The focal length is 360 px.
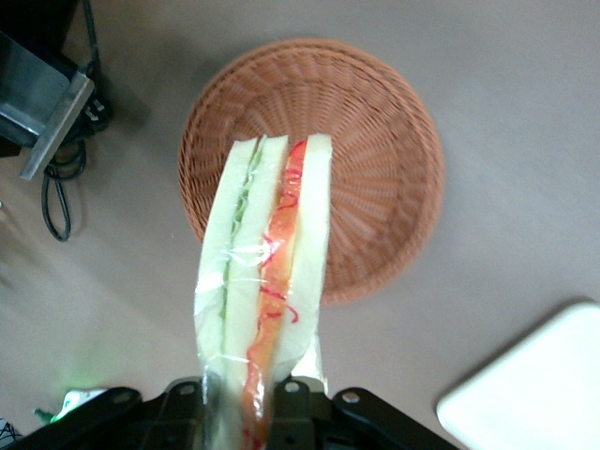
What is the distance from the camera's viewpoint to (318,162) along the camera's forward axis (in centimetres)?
16.3

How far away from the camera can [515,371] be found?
0.477 meters

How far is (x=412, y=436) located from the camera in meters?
0.092

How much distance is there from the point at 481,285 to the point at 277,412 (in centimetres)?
42.1

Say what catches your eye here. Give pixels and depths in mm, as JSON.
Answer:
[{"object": "tray", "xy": [535, 395], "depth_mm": 485}, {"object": "basket", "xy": [375, 169], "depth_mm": 415}]

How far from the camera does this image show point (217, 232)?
144 millimetres

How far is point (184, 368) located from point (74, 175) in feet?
1.102

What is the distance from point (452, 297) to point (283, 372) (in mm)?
400

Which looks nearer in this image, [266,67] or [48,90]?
[266,67]

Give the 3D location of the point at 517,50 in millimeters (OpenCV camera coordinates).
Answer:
(219, -182, 367)

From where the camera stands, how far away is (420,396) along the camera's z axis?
20.55 inches

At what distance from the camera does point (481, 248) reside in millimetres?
438

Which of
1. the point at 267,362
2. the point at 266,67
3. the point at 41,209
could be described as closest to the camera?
the point at 267,362

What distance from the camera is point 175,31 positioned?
0.420m

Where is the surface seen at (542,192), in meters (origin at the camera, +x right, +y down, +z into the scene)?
(0.269, -0.042, 0.405)

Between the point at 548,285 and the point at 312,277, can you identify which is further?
the point at 548,285

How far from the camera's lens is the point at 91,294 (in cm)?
57.2

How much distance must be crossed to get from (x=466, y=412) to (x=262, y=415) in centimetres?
51.1
